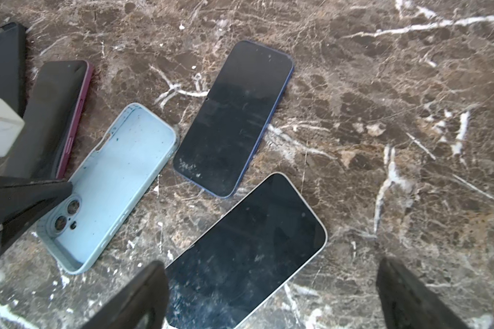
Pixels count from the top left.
The navy phone @ (233,117): how long, in cm? Tell me briefly.
Answer: Roughly 14.8 cm.
Depth reading at the navy phone @ (233,117), in cm? Tell me briefly.
Answer: Roughly 24.8 cm.
Compute the depth of the tabletop @ (420,102) in camera coordinates. Give it in cm. Tell me briefly.
Answer: Roughly 23.0 cm.
In three-dimensional space, how far apart are the tabletop @ (420,102) and the navy phone @ (233,117), in cm? Tell me briefly.
Answer: Close to 17.5 cm.
